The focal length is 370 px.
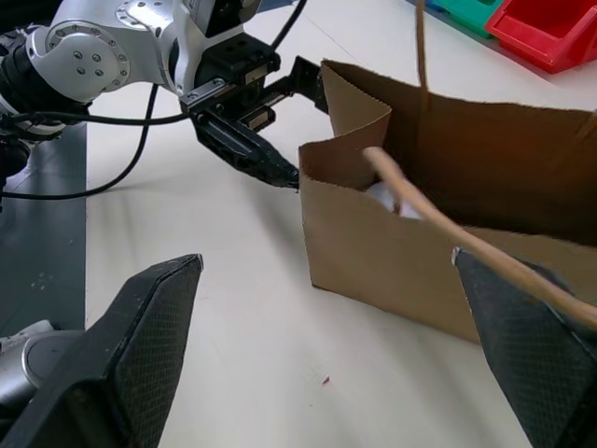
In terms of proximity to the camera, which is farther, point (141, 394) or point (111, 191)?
point (111, 191)

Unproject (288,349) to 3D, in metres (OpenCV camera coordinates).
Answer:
(-0.004, 0.090, 0.265)

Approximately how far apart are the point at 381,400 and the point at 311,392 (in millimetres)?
46

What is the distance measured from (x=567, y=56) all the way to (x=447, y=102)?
343 millimetres

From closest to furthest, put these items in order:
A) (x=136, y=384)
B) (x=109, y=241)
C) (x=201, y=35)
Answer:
1. (x=136, y=384)
2. (x=201, y=35)
3. (x=109, y=241)

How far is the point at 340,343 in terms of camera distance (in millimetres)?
263

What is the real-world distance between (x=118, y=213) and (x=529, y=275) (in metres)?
0.36

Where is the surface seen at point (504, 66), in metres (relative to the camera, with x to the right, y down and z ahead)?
(0.269, -0.203, 0.466)

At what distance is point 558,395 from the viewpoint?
6.3 cm

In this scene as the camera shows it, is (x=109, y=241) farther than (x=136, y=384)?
Yes

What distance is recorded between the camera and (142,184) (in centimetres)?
37.3

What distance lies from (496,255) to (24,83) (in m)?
0.33

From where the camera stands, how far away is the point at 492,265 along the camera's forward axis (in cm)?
8.4

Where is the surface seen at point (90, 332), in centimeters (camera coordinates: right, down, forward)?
(-3.6, 1.9, 6.3)

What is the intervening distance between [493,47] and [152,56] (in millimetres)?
456

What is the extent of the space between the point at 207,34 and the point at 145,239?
0.19 metres

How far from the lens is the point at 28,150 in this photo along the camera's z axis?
31.3cm

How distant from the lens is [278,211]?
341mm

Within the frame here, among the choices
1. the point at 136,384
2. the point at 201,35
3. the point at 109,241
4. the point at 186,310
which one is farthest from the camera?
the point at 109,241

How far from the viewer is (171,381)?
77mm

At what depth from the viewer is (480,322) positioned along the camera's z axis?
9.0 centimetres

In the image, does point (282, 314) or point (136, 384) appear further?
point (282, 314)

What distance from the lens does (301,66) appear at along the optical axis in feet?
0.86
